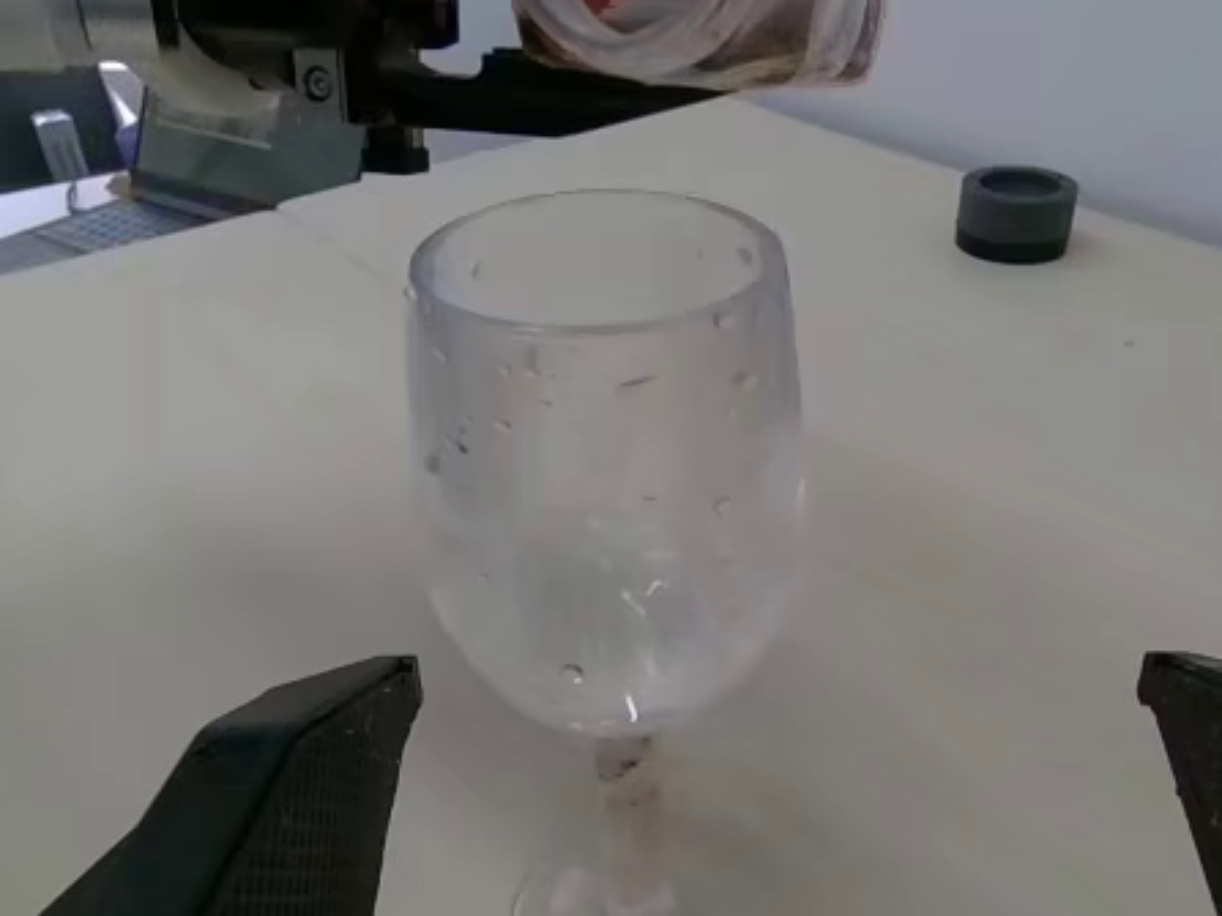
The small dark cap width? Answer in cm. 6.3
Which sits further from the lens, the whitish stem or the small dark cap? small dark cap
